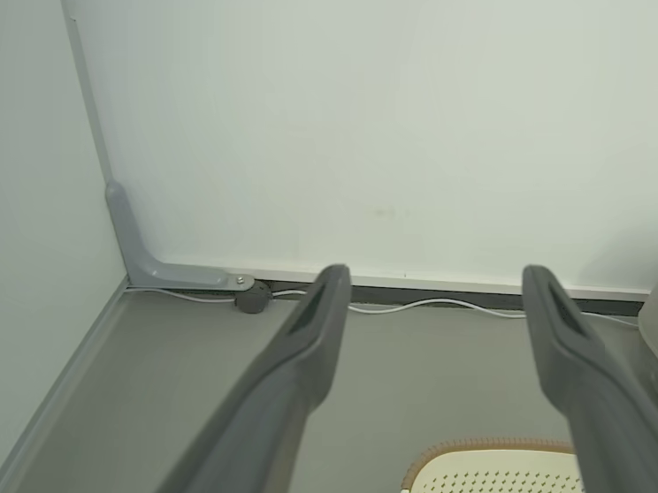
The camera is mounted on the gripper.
I'm trying to tell which is farther from the camera, the spot at (x=400, y=108) or the spot at (x=114, y=255).
The spot at (x=114, y=255)
Distance of the spot at (x=463, y=160) from the lens?
63.2 centimeters
Please determine whether the spot at (x=153, y=218) is closer to the camera than the spot at (x=87, y=436). Answer yes or no.
No
